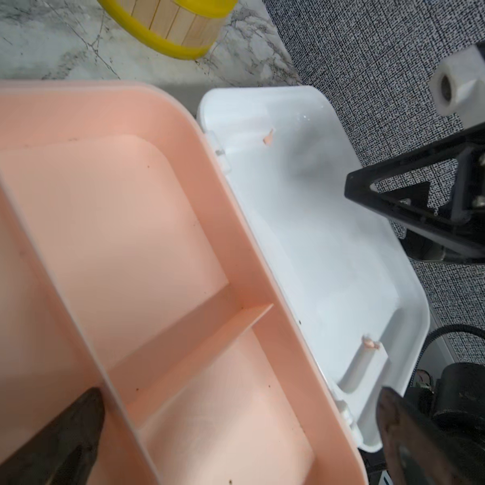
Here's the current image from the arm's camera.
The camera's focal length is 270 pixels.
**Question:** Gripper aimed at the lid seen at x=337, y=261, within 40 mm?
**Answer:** No.

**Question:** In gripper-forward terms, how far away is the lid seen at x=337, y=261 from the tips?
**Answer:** 124 mm.

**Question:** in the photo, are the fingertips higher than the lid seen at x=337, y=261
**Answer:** No.

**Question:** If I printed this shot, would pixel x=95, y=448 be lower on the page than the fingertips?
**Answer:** Yes.

